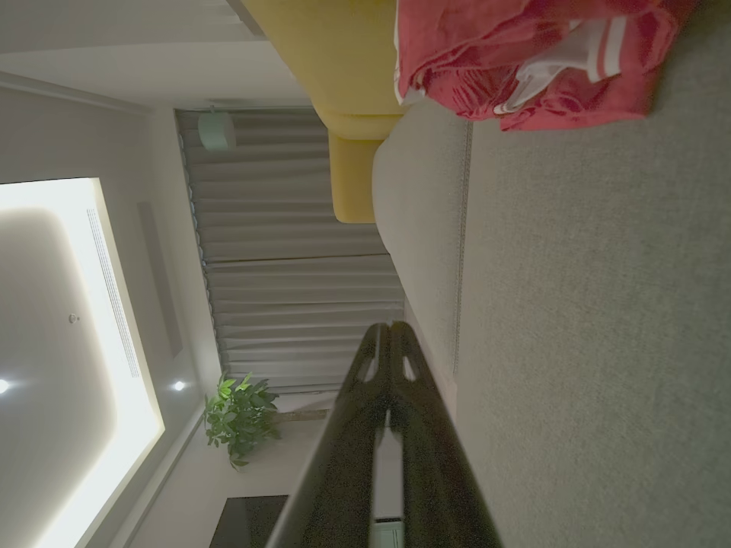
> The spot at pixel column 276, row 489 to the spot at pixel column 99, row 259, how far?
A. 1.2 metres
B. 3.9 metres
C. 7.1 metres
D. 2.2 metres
D. 2.2 metres
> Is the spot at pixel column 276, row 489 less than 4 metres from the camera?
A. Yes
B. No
A. Yes
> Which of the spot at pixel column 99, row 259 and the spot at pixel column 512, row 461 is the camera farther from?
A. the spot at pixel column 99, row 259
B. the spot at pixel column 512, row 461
A. the spot at pixel column 99, row 259
